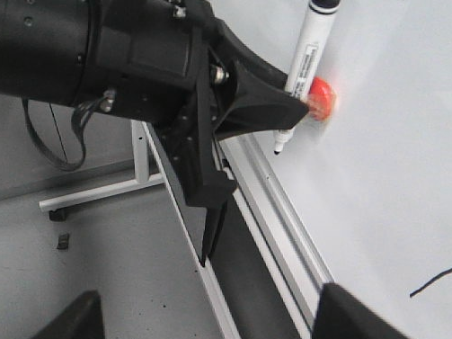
From the current fingertip position, the marker is reached by moving 2 inches right, 3 inches up and 6 inches forward.
